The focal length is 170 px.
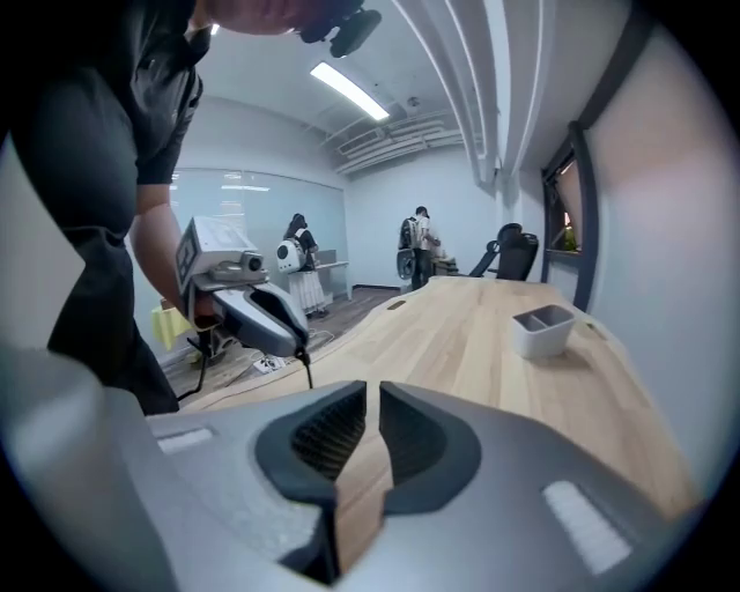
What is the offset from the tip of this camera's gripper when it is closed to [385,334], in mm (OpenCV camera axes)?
(46, 53, 347)

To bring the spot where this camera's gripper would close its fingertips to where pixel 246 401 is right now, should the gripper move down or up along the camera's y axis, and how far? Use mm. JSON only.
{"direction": "down", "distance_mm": 133}

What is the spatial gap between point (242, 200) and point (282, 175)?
2.932 feet

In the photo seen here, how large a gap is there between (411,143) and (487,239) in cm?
216.0

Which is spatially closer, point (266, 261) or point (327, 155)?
point (266, 261)

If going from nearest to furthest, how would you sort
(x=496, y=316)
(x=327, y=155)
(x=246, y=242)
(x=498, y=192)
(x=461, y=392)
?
(x=246, y=242)
(x=461, y=392)
(x=496, y=316)
(x=498, y=192)
(x=327, y=155)

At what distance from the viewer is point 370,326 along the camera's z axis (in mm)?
509

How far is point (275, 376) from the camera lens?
0.306 m

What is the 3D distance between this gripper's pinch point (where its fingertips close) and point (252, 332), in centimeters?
10.8

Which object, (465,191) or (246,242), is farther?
(465,191)

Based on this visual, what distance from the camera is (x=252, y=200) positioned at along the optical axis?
2282 millimetres

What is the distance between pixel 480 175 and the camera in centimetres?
211.6

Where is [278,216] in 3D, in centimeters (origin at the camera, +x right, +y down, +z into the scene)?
(-161.2, -136.0, 268.5)

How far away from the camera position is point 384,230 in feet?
11.887

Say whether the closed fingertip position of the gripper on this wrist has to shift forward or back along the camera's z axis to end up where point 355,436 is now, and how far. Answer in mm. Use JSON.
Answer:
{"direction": "back", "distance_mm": 23}

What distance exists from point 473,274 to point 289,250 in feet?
8.297

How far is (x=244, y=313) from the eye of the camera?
0.464 ft

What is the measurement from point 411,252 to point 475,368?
2.538 meters

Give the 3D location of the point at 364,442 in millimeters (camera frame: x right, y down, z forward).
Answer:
(-7, 182, 177)

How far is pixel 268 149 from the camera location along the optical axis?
2.222 meters

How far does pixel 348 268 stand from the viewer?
3.529 m

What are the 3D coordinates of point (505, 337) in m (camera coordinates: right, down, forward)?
(0.336, 0.105, 0.364)

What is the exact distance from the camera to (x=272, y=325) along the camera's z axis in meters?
0.150

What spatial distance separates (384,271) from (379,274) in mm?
151

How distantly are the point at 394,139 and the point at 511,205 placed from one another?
7.495ft

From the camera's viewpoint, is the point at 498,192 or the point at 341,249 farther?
the point at 341,249

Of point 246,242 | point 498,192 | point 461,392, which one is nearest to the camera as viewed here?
point 246,242
